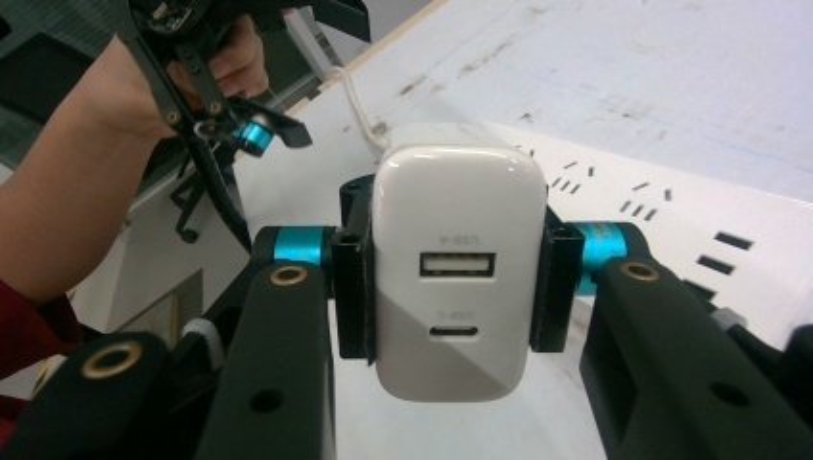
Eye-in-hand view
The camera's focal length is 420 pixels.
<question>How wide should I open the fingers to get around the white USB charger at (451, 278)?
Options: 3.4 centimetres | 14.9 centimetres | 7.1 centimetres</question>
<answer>3.4 centimetres</answer>
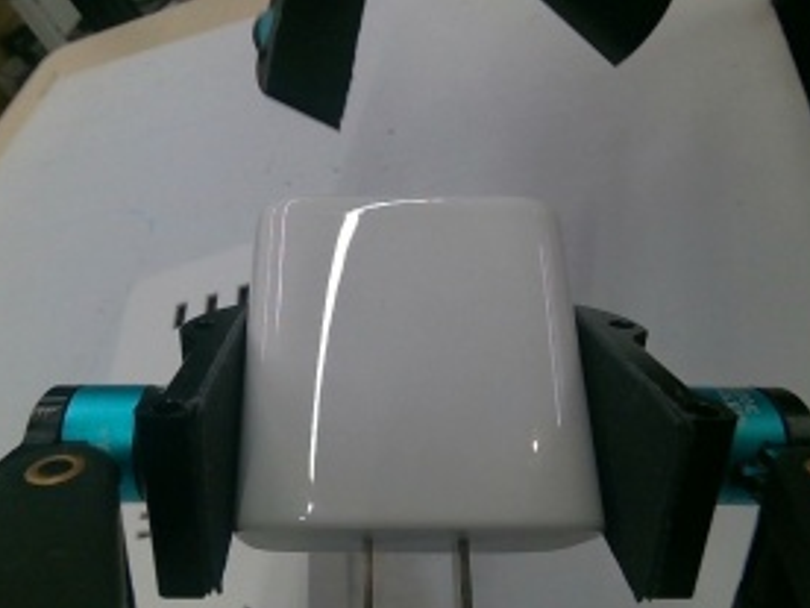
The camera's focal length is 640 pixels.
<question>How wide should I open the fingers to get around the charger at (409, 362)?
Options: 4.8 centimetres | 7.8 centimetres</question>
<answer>4.8 centimetres</answer>
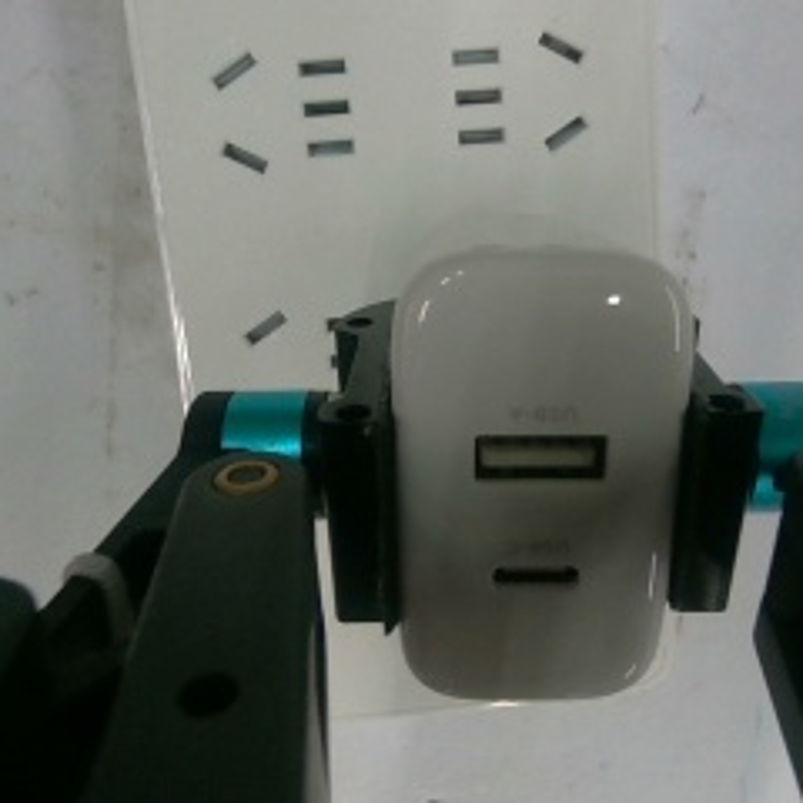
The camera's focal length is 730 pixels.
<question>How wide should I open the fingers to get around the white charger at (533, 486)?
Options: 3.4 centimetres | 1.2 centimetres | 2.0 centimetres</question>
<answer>3.4 centimetres</answer>
